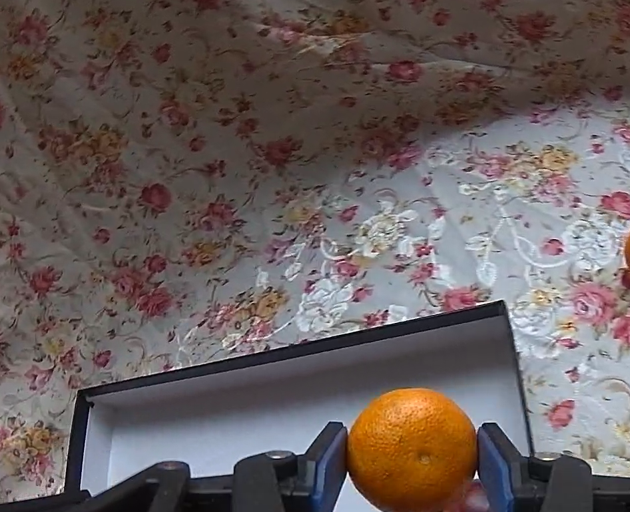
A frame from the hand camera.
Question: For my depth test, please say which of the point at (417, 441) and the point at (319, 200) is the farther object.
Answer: the point at (319, 200)

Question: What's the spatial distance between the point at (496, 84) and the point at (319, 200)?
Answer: 7 inches

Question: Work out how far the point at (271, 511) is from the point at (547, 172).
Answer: 12 inches

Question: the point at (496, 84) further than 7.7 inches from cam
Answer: yes

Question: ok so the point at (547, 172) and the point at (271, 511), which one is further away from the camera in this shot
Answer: the point at (547, 172)

